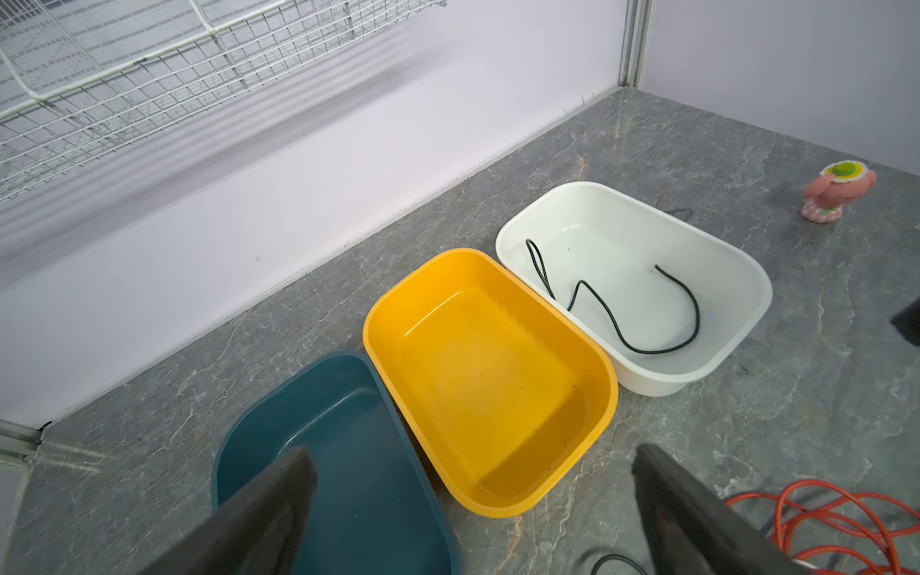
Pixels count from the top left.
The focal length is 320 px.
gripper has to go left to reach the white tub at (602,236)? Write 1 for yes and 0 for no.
0
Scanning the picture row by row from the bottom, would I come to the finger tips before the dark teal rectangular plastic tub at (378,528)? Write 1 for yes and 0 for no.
0
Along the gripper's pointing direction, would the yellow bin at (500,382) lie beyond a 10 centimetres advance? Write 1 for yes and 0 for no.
1
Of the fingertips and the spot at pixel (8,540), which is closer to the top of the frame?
the fingertips
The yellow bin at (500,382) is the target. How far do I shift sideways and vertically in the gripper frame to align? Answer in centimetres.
4.0 to the right, 15.6 down
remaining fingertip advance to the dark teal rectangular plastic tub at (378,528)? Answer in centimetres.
10.7
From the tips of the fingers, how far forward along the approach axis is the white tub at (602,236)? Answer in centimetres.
34.5
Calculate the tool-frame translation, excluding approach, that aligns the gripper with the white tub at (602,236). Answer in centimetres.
18.5 to the right, 5.3 down
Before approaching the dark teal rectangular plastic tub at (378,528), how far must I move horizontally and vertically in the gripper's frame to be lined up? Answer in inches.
3.0 to the left, 9.0 down
